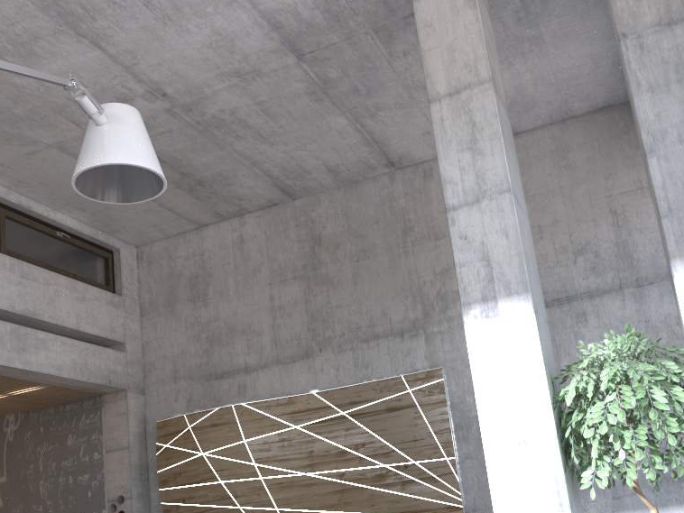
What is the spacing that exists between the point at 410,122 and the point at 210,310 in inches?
129

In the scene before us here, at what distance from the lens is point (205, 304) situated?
940cm

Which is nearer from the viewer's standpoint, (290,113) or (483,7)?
(483,7)

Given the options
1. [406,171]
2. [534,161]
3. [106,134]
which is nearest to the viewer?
[106,134]

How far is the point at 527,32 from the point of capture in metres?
6.78

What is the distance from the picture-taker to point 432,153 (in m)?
8.60

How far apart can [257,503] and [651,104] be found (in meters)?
5.74

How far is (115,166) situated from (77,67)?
3.15m

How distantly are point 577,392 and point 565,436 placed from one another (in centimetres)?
28

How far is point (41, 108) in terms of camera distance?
23.1ft

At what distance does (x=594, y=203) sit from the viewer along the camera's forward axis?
786 centimetres

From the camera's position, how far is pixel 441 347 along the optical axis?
26.5 feet

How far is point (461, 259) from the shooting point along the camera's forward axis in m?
4.62

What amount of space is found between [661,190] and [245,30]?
3508 millimetres

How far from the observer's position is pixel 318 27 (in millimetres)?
6417

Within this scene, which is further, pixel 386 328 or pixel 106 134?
pixel 386 328

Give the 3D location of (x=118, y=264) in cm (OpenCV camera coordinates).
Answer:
(-269, 11, 967)

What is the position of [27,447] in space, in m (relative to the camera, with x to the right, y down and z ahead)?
(-3.80, 2.31, 9.48)

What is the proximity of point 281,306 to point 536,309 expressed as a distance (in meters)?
4.88

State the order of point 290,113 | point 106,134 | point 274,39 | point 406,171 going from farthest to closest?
point 406,171, point 290,113, point 274,39, point 106,134

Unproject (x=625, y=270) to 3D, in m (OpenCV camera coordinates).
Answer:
(2.72, 0.13, 7.55)

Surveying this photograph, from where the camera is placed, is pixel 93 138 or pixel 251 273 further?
pixel 251 273

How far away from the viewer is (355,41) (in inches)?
261
